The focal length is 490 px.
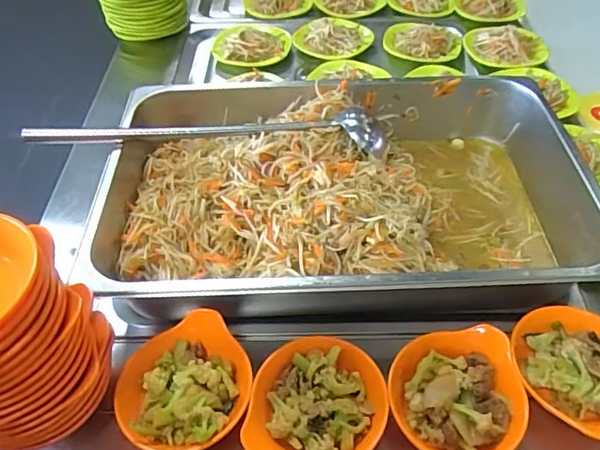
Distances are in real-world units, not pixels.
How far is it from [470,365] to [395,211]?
0.17 m

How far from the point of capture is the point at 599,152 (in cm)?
62.4

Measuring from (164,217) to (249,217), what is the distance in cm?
9.5

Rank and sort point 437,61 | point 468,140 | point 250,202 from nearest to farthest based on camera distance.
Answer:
1. point 250,202
2. point 468,140
3. point 437,61

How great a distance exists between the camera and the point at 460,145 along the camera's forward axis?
2.227 ft

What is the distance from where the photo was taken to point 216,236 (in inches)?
20.90

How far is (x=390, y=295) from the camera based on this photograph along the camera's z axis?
513mm

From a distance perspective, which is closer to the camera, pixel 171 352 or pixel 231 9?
pixel 171 352

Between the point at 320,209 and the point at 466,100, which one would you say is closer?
the point at 320,209

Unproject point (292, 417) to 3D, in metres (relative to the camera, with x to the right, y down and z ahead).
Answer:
(-0.006, 0.164, 0.418)

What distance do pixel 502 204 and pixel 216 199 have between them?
34.7cm

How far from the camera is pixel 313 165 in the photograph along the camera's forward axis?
21.25 inches

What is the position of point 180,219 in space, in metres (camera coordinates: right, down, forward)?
(-0.130, -0.006, 0.541)

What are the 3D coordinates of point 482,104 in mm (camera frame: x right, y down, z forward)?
(242, -159, 645)

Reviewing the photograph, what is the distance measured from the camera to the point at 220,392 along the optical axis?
1.450 ft

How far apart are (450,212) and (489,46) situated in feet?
1.21

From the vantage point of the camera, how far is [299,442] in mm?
411

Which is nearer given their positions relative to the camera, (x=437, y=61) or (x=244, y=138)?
(x=244, y=138)

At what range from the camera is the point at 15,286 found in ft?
1.19

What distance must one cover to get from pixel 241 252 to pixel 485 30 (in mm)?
589

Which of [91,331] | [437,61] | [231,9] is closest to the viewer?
[91,331]

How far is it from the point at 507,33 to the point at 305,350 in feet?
2.04

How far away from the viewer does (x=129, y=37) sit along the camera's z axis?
85.0 cm
